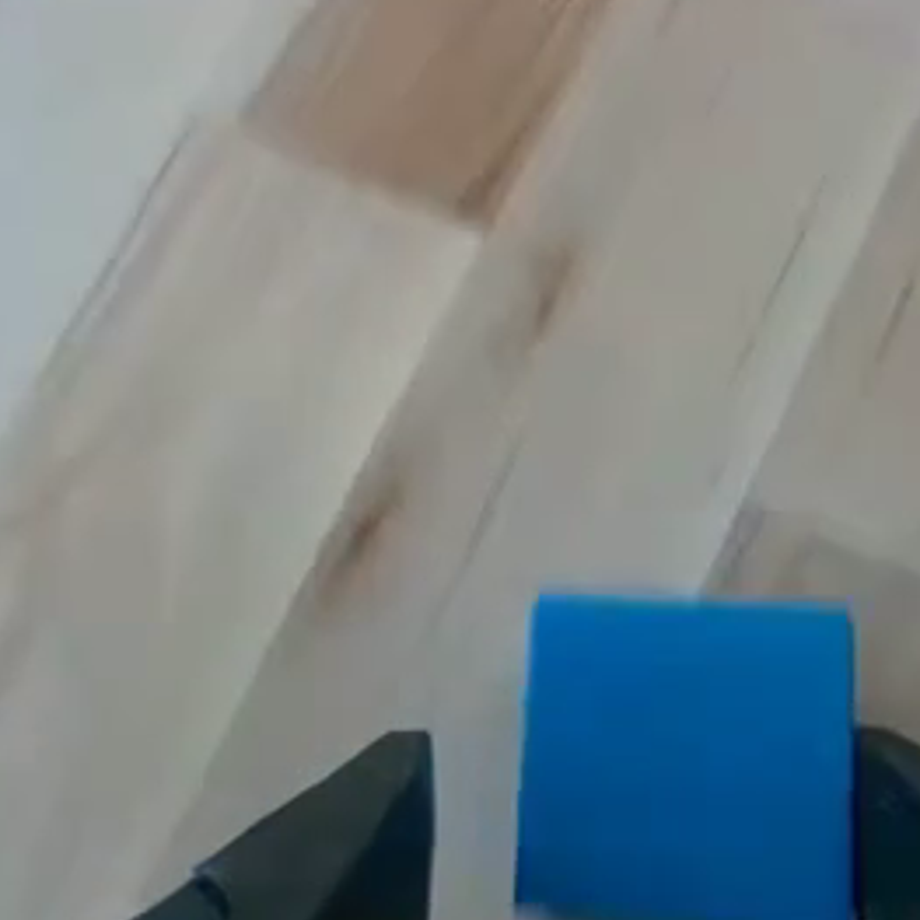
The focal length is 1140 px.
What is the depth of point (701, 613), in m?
0.107
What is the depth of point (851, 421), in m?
0.139
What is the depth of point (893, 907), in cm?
9.3
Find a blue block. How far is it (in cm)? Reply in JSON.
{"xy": [683, 806], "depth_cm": 10.2}
